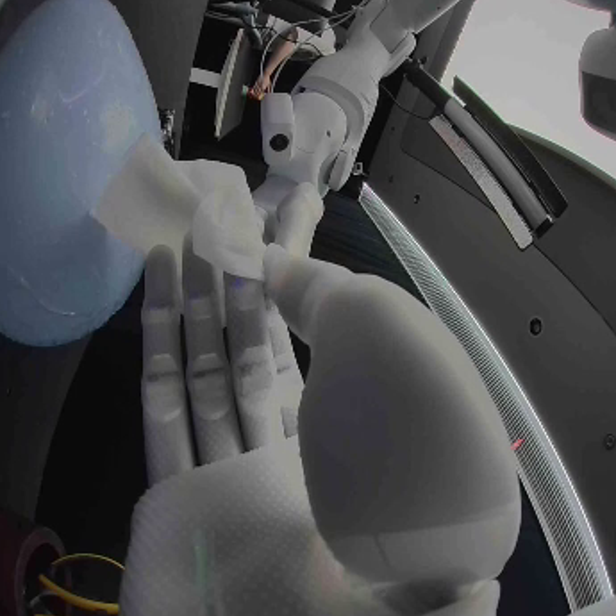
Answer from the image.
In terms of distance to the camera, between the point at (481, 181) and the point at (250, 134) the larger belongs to the point at (250, 134).
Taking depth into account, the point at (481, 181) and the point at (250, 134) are 2.51 metres apart.
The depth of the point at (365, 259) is 1.80 metres.
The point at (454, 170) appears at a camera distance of 1.52 metres.
